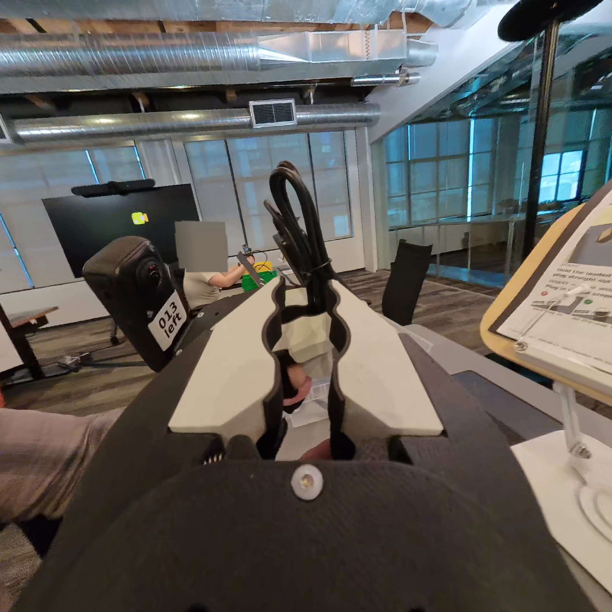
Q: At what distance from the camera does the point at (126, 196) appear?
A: 10.4 feet.
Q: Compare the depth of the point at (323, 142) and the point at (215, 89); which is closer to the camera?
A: The point at (215, 89).
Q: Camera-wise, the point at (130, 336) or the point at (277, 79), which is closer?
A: The point at (130, 336).
